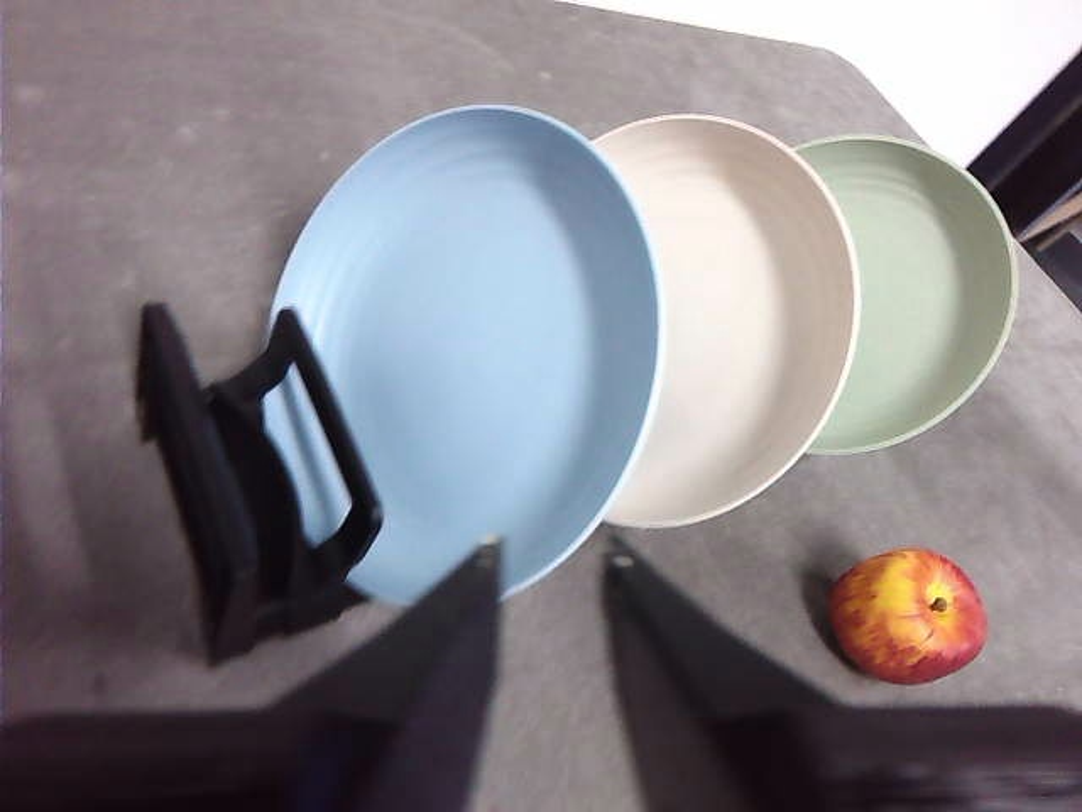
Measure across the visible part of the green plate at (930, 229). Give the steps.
True size: about 18.3 cm
Edges: (904, 142), (916, 433)
Apparent size = sqrt((916 - 904)^2 + (433 - 142)^2) = 291 px
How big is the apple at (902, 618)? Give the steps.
True size: about 7.7 cm
Edges: (840, 645), (973, 588)
Apparent size = sqrt((973 - 840)^2 + (645 - 588)^2) = 145 px
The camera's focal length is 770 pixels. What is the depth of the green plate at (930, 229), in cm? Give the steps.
Distance from the camera = focal length * true size / apparent size = 770 * 18.3 / 291 = 48.4 cm
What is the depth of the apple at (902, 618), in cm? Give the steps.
Distance from the camera = focal length * true size / apparent size = 770 * 7.7 / 145 = 40.9 cm
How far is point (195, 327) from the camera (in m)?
0.399
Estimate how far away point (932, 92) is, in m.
1.336
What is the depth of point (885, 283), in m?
0.491
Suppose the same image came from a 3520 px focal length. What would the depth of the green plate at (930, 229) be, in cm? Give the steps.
Distance from the camera = focal length * true size / apparent size = 3520 * 18.3 / 291 = 221.4 cm
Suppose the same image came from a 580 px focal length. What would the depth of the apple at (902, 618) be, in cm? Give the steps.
Distance from the camera = focal length * true size / apparent size = 580 * 7.7 / 145 = 30.8 cm
